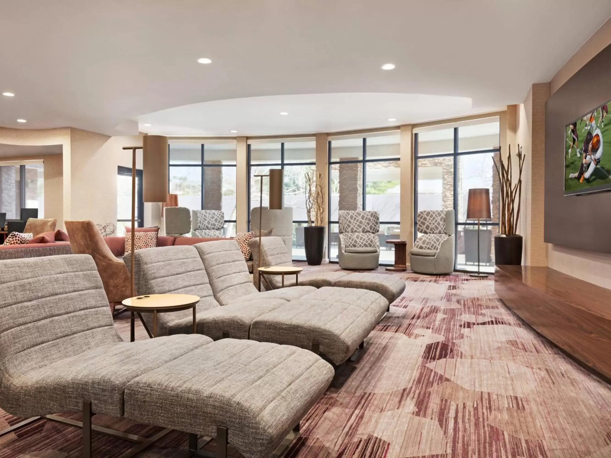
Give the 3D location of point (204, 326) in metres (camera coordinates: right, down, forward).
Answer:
(-0.65, 0.62, 2.87)

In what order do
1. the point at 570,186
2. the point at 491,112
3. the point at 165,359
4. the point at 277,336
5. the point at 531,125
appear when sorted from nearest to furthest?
1. the point at 165,359
2. the point at 277,336
3. the point at 570,186
4. the point at 531,125
5. the point at 491,112

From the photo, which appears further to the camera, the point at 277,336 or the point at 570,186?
the point at 570,186

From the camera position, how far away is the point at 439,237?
341 inches

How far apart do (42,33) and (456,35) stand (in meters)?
4.18

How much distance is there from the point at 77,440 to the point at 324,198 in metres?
9.10

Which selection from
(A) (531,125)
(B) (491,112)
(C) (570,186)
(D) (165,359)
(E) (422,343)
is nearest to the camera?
(D) (165,359)

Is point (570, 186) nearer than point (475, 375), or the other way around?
point (475, 375)

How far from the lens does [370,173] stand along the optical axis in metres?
10.7

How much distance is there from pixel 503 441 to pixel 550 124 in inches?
185

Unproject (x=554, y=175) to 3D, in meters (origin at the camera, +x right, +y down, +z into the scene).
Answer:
(2.96, -0.63, 5.46)

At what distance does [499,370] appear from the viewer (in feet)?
10.2

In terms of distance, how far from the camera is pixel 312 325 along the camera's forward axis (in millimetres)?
2661

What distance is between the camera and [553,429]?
222cm

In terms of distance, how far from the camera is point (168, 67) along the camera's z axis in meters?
5.54

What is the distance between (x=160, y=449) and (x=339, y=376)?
1.27m

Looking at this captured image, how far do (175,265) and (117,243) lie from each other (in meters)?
4.37

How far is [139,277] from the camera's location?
292 centimetres

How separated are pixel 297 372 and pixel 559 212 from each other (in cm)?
457

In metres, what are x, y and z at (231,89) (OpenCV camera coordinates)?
(-1.07, -2.01, 6.47)

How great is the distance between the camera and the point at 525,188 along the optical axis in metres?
6.75

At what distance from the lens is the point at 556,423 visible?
2.30 metres

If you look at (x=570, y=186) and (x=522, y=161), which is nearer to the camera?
(x=570, y=186)
